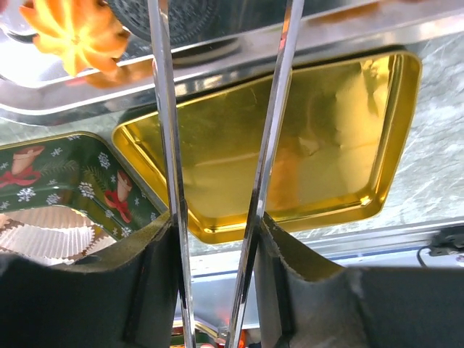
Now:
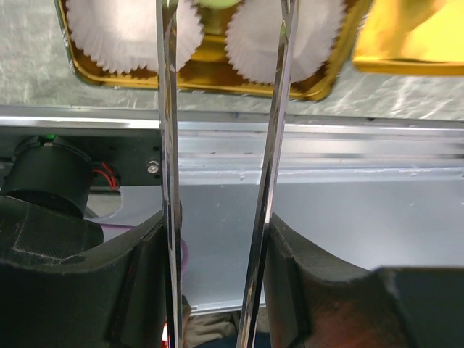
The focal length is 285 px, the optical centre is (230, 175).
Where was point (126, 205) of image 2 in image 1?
hidden
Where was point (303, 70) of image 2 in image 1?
hidden
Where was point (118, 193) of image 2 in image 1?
hidden
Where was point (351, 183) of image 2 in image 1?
hidden
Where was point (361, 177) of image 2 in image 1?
hidden
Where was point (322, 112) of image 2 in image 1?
[221, 248]
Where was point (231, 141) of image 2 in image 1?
hidden
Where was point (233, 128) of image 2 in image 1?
hidden
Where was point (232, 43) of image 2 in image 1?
hidden
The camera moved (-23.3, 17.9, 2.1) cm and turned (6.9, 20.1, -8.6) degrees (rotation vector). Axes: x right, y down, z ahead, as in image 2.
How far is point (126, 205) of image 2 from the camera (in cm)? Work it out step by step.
Match in image 1: hidden, so can't triangulate
Estimated depth ≈ 33.9 cm
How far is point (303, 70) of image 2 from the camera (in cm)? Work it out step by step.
Match in image 1: hidden, so can't triangulate
Estimated depth ≈ 21.4 cm
